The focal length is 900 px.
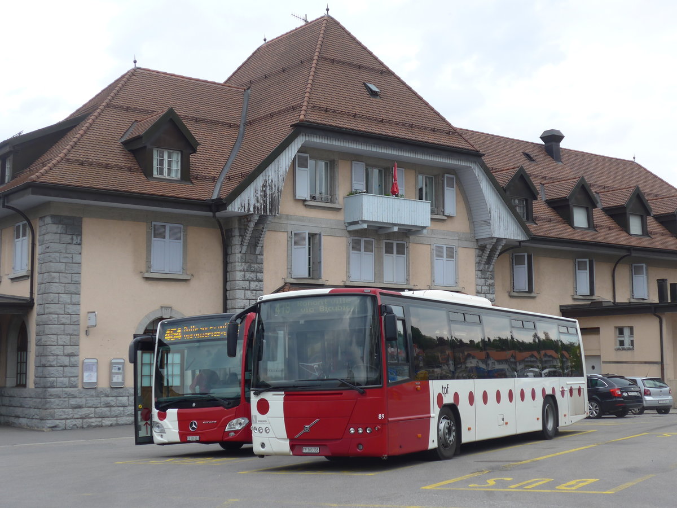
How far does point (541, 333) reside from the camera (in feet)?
65.3

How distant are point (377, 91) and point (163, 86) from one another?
25.4 ft

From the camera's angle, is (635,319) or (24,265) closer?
(24,265)

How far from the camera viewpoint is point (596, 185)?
1799 inches

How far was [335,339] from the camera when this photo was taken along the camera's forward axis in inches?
532

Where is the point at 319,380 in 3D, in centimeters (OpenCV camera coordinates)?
(-28, 189, 1350)

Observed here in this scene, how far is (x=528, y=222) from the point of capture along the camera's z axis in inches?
1505

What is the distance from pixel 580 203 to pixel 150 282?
21319mm

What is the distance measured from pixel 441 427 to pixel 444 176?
1980cm

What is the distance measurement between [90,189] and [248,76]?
12961mm

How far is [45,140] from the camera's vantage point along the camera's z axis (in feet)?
95.7

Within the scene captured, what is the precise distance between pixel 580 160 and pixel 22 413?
3214cm

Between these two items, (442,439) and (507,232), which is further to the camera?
(507,232)

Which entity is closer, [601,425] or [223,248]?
[601,425]

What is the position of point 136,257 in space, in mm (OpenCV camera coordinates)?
(-6087, 93, 27172)

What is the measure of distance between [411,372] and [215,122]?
19.5 metres

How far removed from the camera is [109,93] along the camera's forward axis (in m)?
32.0

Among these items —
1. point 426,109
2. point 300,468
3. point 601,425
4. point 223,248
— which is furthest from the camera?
point 426,109

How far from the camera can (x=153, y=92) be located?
103 ft

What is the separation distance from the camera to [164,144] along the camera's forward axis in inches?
1102

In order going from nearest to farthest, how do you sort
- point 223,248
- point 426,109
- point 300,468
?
point 300,468 < point 223,248 < point 426,109

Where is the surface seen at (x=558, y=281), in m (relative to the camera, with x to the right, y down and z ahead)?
(9.62, 1.19, 39.41)

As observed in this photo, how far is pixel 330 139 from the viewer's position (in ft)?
97.4
